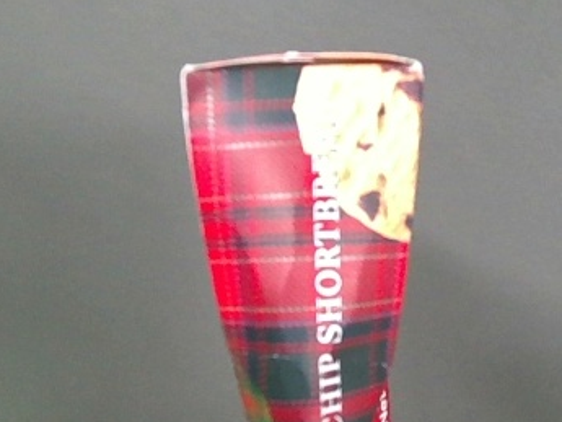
At what distance from the camera does the spot at pixel (541, 197) appear? Tell me briefly.
=> Roughly 35.4cm from the viewpoint.
how far away is the spot at pixel (214, 46) from the camera in this shot
Tell me briefly.
=> Approximately 37.0cm.
Determine the distance from the spot at pixel (411, 134) to the spot at pixel (292, 49). Tell me briefly.
=> Close to 26.0cm.
How far from the camera would you say the spot at pixel (207, 341) is? Answer in a sentence.
=> Its depth is about 39.5cm.
how far between the spot at pixel (207, 341) and the spot at pixel (214, 46)
Answer in a sentence.
=> They're about 17.4cm apart.
What distance separates the spot at pixel (411, 134) from the camera? Answer in a sentence.
=> I'd say 11.4cm.
For this image, is the spot at pixel (292, 49) less than 90cm away from the camera? Reply YES or NO.
=> YES
